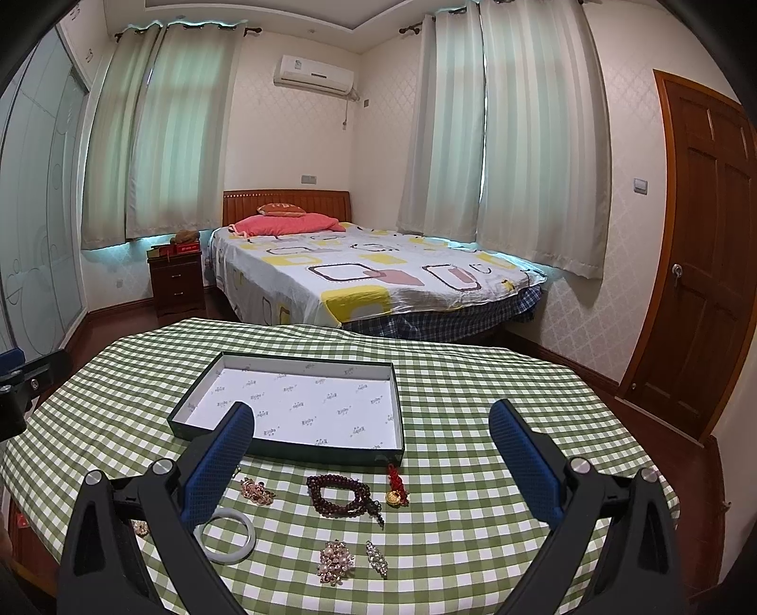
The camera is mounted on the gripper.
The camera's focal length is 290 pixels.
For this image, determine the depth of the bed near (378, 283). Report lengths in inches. around 35.2 inches
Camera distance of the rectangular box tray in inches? around 17.0 inches
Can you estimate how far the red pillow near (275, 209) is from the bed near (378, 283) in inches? around 69.9 inches
